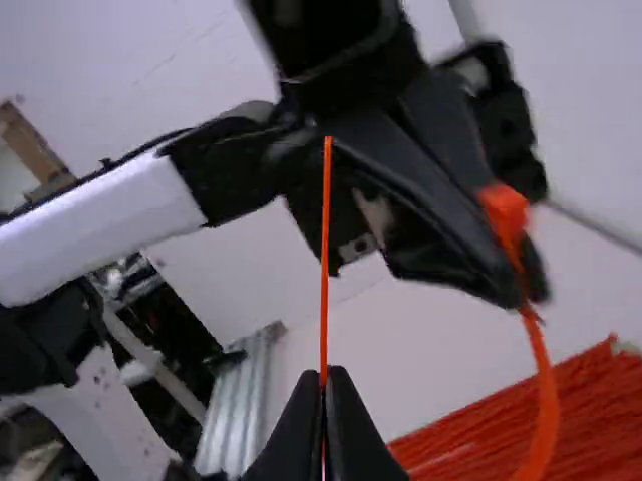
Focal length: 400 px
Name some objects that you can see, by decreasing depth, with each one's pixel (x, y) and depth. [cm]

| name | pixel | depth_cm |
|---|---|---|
| silver ridged metal part | [232, 438] | 67.1 |
| red string bundle | [600, 434] | 41.4 |

